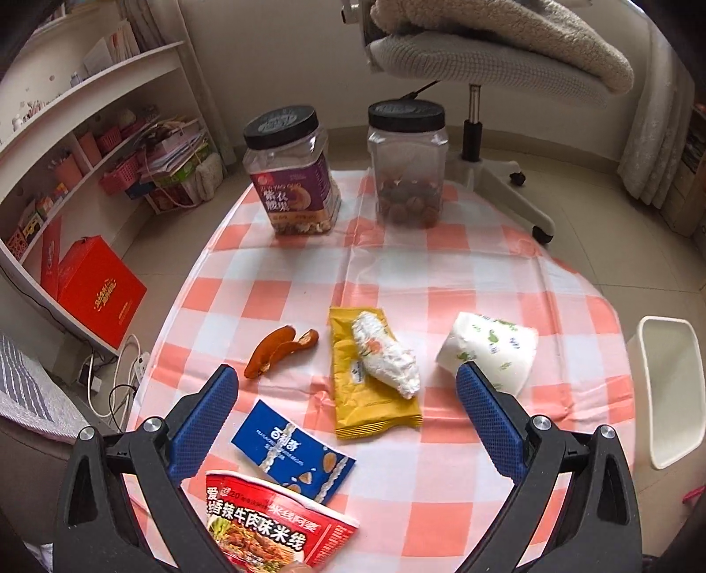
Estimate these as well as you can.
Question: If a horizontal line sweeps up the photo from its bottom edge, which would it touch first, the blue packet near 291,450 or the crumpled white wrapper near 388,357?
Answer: the blue packet

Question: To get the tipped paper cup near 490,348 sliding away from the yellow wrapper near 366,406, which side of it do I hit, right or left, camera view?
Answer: left

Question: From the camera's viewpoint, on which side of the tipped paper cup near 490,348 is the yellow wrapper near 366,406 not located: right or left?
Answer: right

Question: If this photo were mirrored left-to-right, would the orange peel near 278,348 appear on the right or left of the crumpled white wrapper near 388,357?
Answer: right

